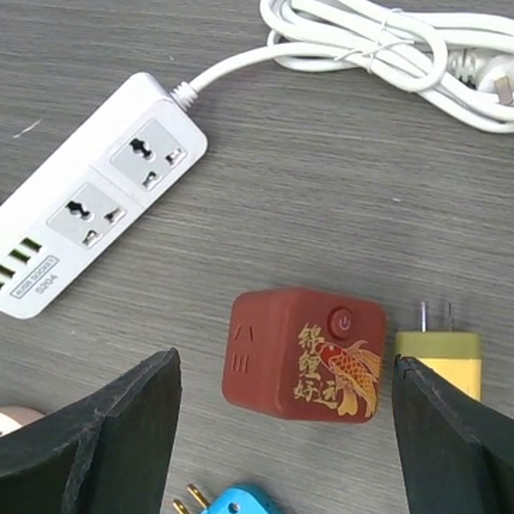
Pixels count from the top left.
A scanner reads this picture one horizontal line at a time, beginning with the top line. Which of the red cube socket or the white power strip does it reach first?
The white power strip
Would 'it's to the right of the red cube socket' be a correct hint for locating the white power strip in this photo?
No
In the camera view, does sliding the red cube socket toward the white power strip mean moving it right or left?
Left
